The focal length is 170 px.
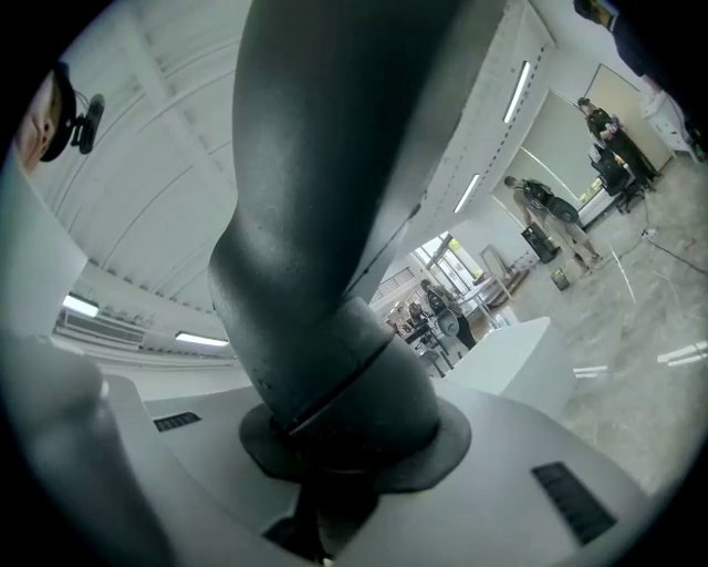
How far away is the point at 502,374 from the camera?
73.2 centimetres

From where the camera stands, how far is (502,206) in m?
3.618

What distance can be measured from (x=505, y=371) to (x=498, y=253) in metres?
5.309

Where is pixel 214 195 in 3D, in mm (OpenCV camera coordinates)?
(-1318, -811, 1122)

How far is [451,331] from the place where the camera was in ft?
7.216

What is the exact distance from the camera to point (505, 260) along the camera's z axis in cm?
426.4

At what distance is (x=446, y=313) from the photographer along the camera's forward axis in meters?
2.206

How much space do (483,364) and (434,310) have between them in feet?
4.438

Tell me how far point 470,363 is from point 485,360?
0.482 feet

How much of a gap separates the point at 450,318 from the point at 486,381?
58.01 inches

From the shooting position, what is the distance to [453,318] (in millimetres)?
2170

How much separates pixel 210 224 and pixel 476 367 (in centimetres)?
272.5

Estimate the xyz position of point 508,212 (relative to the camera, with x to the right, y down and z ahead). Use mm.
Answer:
(4181, -2033, 3513)

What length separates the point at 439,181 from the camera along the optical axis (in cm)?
287.0

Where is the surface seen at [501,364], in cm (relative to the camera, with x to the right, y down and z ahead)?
(93.3, 52.6, 82.8)

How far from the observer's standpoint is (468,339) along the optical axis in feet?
7.516

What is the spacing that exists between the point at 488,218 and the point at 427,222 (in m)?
2.142

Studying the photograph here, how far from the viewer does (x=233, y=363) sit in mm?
3791
